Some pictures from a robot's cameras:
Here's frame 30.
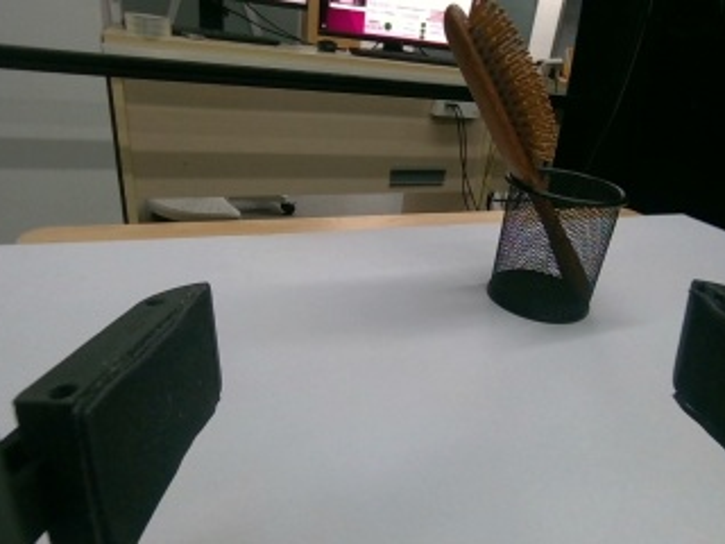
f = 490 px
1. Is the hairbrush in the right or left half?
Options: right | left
right
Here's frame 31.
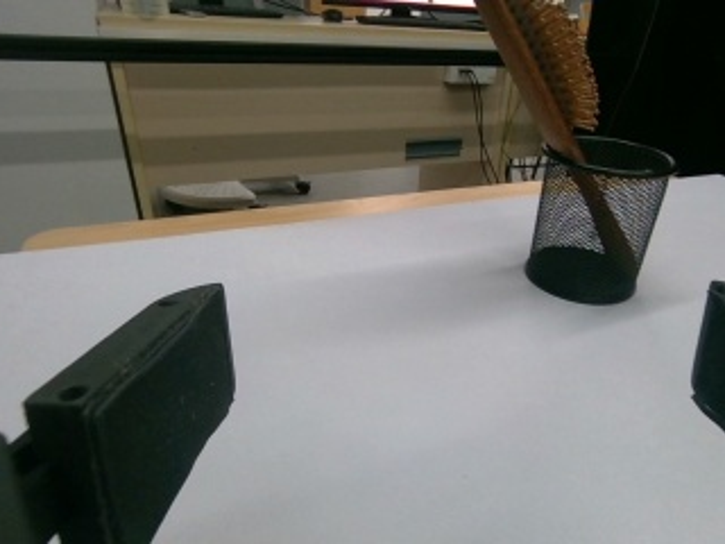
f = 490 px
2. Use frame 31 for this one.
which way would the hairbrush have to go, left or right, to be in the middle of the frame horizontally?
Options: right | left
left
